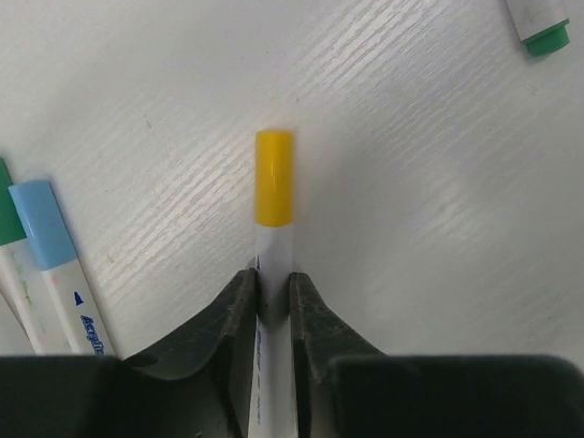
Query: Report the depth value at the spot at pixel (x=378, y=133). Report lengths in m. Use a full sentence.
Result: Seen from the camera, the spot at pixel (x=378, y=133) lies at a depth of 0.138 m.
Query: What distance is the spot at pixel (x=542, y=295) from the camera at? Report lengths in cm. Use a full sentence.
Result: The camera sees the spot at pixel (x=542, y=295) at a depth of 14.6 cm.
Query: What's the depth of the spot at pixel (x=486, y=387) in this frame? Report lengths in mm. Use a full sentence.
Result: In this image, the depth of the spot at pixel (x=486, y=387) is roughly 32 mm.
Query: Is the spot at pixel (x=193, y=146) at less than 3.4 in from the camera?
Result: No.
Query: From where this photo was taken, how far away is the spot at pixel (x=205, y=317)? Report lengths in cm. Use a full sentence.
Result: In camera coordinates, the spot at pixel (x=205, y=317) has a depth of 9.9 cm.
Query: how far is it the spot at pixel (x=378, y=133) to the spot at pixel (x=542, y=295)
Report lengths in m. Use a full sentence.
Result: A straight line from the spot at pixel (x=378, y=133) to the spot at pixel (x=542, y=295) would be 0.082 m long.
